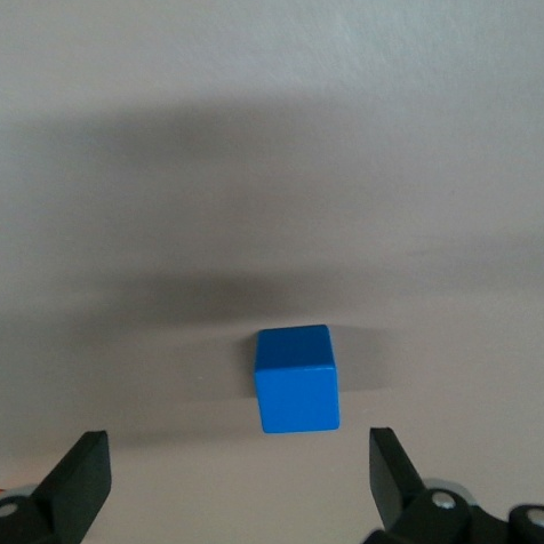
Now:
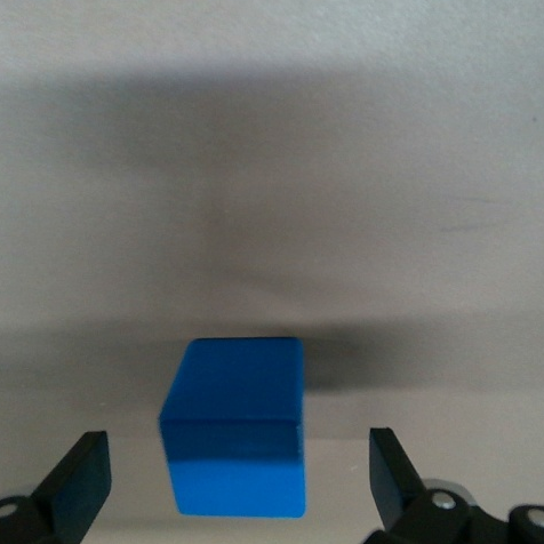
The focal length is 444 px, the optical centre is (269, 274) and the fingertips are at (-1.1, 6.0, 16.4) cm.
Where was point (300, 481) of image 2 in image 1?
[335, 405]
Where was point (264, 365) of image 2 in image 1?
[308, 340]
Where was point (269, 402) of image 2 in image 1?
[314, 358]
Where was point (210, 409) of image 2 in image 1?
[281, 364]
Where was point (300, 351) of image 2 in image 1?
[329, 331]
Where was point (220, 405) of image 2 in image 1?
[285, 361]
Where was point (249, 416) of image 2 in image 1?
[304, 366]
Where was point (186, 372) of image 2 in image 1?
[261, 347]
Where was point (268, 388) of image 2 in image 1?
[312, 351]
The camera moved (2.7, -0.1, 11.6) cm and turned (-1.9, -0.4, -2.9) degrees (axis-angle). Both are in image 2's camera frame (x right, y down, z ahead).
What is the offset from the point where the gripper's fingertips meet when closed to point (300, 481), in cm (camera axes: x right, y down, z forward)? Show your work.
Match in image 1: (335, 405)
Lens distortion: small
Without the rotation = (335, 405) rotated by (1.9, 0.4, 2.9) degrees = (331, 392)
Disparity in y = 392 - 481 = -89 px
Pixels from centre = 392 - 274 = 118 px
Depth = (focal length * move down - pixels from centre * move ahead) / disparity = (444 * (-0.1) - 118 * 11.6) / (-89) = (-44.4 - 1368.8) / (-89) = -1413.2 / (-89) = 15.9 cm
Right of the camera = (x - centre x) * depth / focal length = (300 - 269) * 15.9 / 444 = 1.1 cm
Down from the camera = (y - centre y) * depth / focal length = (481 - 274) * 15.9 / 444 = 7.4 cm
Offset = (right, down, depth) - fingertips = (1.1, 7.4, 15.9) - (-1.1, 6.0, 16.4) = (2.2, 1.4, -0.5) cm
Between the fingers? maybe
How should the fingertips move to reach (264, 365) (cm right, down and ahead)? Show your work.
Match in image 1: (308, 340)
Lens distortion: small
Without the rotation = (308, 340) rotated by (1.9, 0.4, 2.9) degrees = (308, 327)
Disparity in x = 308 - 264 = 44 px
Pixels from centre = 308 - 269 = 39 px
Depth = (focal length * move right - pixels from centre * move ahead) / disparity = (444 * 2.7 - 39 * 11.6) / 44 = (1198.8 - 452.4) / 44 = 746.4 / 44 = 17.0 cm
Right of the camera = (x - centre x) * depth / focal length = (264 - 269) * 17.0 / 444 = -0.2 cm
Down from the camera = (y - centre y) * depth / focal length = (365 - 274) * 17.0 / 444 = 3.5 cm
Offset = (right, down, depth) - fingertips = (-0.2, 3.5, 17.0) - (-1.1, 6.0, 16.4) = (0.9, -2.5, 0.6) cm
Between the fingers? no
